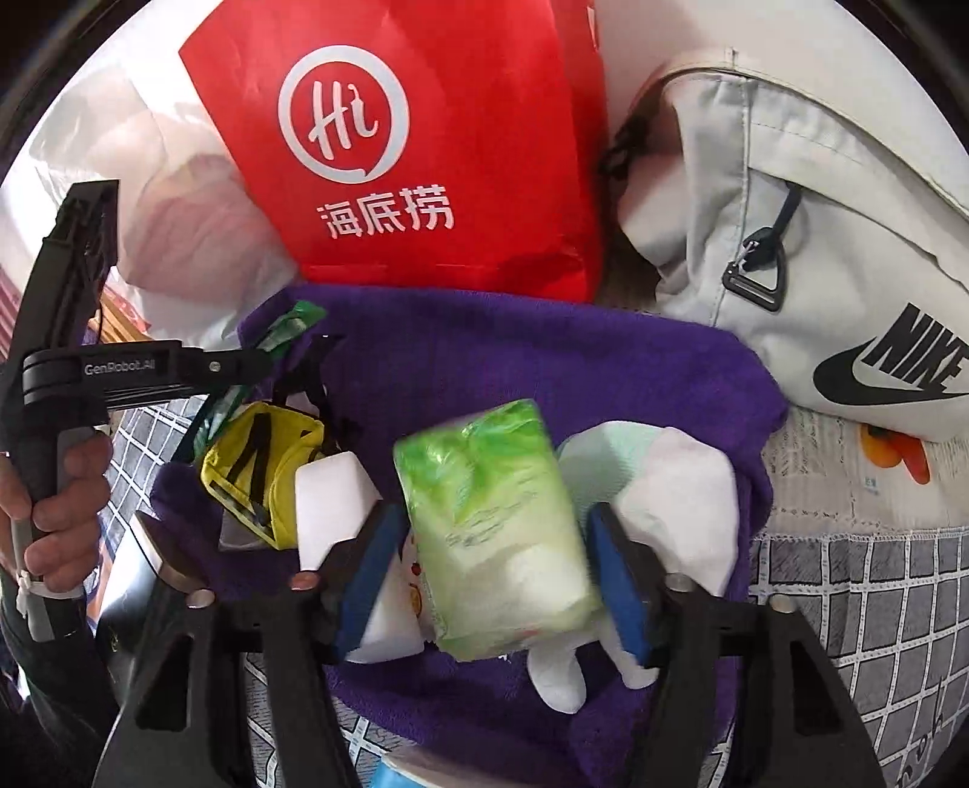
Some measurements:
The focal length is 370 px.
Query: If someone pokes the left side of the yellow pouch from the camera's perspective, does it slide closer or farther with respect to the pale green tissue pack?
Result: closer
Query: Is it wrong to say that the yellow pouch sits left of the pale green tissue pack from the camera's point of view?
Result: no
